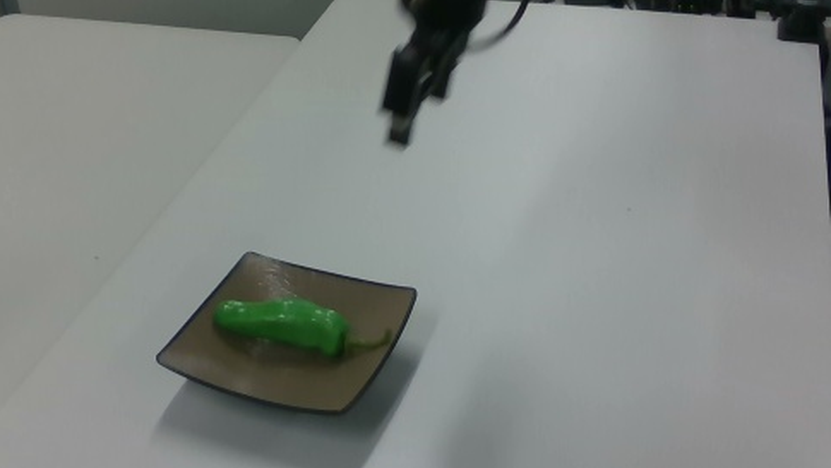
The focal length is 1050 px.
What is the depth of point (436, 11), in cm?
85.6
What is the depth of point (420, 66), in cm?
85.9
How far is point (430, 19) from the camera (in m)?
0.862
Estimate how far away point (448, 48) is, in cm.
89.4
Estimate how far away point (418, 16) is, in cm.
86.6
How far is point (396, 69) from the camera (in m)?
0.868
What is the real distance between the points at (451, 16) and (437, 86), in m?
0.141
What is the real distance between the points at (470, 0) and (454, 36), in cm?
6.5
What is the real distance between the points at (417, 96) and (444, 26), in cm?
6.6
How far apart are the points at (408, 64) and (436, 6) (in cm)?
5.1
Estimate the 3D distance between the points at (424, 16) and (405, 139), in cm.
11.6
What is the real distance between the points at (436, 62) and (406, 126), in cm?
6.1
